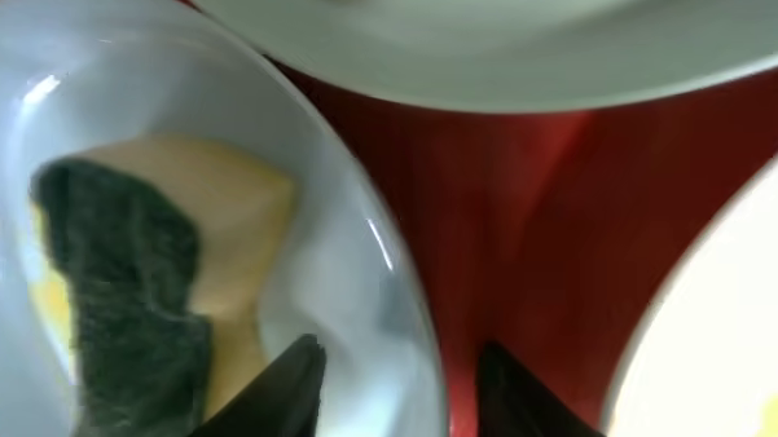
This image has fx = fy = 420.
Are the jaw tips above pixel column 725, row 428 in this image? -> Yes.
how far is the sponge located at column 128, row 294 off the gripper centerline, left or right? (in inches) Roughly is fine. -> Best guess: 2 inches left.
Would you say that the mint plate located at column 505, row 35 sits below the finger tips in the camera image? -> No.
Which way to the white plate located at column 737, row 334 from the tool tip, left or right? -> Easy: right.
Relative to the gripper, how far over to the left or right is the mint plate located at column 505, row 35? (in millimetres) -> My estimate is 21 millimetres right.
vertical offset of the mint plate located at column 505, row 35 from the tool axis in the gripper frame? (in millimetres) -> Move the gripper 67 millimetres up.
